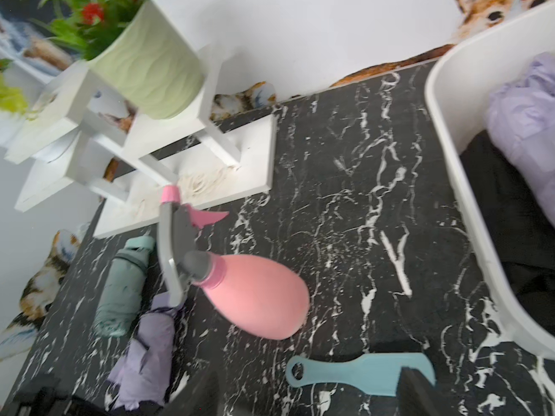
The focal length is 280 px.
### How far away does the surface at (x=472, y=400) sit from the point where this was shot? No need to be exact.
23 centimeters

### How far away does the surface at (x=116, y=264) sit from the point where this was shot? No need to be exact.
53 centimeters

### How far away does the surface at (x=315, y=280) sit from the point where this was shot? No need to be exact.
36 centimeters

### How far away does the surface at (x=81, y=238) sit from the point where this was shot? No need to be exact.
81 centimeters

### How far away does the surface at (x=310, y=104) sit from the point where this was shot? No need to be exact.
52 centimeters

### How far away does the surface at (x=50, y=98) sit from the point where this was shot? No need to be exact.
47 centimeters

